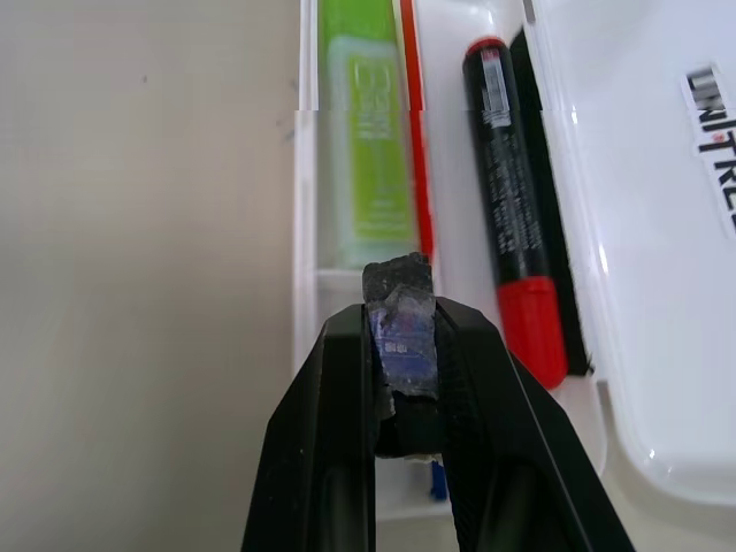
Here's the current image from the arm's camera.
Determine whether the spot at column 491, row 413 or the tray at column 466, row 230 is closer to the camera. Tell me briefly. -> The spot at column 491, row 413.
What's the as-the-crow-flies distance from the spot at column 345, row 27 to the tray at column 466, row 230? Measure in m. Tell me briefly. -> Looks like 0.079 m.
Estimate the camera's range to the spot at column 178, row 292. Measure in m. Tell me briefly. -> Maybe 0.131 m.
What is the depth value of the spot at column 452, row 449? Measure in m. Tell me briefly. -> Roughly 0.074 m from the viewpoint.
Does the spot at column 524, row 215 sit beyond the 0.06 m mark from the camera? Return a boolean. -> true
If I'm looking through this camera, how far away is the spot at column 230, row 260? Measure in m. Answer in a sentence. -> That's 0.139 m.
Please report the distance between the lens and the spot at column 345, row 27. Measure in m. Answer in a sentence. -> The spot at column 345, row 27 sits about 0.150 m away.
